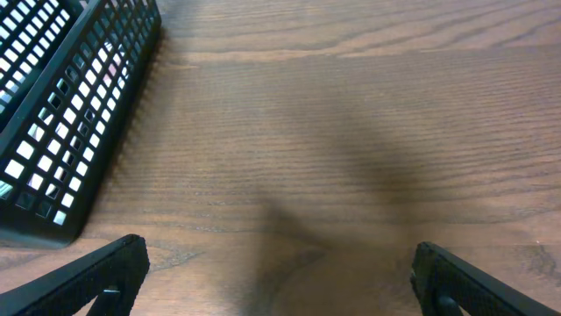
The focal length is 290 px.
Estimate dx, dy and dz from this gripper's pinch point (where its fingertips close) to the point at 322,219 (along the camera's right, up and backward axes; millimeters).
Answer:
(30, -8, -100)

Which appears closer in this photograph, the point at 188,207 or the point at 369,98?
the point at 188,207

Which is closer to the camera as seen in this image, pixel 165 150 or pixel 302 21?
pixel 165 150

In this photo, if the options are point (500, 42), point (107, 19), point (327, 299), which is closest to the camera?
point (327, 299)

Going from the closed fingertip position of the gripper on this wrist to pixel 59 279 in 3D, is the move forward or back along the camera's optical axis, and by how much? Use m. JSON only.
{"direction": "back", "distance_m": 0.028}

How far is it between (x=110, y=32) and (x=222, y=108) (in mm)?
107

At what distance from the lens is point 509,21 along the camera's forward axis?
279 mm

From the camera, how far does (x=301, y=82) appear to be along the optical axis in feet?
0.860

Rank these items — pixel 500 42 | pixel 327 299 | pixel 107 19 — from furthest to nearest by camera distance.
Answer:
pixel 500 42 → pixel 107 19 → pixel 327 299

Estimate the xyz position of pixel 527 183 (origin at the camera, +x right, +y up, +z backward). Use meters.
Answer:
(0.172, -0.019, -0.194)

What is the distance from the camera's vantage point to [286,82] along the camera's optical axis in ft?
0.863

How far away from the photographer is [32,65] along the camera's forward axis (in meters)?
0.276

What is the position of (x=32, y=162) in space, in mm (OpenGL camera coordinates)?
(-140, -3, -160)

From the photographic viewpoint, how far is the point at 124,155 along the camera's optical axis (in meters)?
0.237

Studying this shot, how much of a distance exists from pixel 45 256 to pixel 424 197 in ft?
0.883

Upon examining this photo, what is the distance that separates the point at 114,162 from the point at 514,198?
29.9 cm

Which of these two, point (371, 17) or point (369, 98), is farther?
point (371, 17)

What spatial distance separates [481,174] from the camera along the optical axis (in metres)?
0.200

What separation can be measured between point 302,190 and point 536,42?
0.262 metres

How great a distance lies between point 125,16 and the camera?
0.251m

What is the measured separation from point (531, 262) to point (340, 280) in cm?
11.4

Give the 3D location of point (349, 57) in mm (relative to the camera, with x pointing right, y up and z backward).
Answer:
(69, 95, -273)

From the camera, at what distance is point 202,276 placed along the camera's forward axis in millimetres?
183

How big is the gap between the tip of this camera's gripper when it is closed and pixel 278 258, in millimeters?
94

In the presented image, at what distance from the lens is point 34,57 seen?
10.97 inches

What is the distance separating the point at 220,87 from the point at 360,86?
0.129 meters

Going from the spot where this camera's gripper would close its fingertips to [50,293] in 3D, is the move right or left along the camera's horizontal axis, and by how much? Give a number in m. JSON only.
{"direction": "left", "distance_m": 0.050}
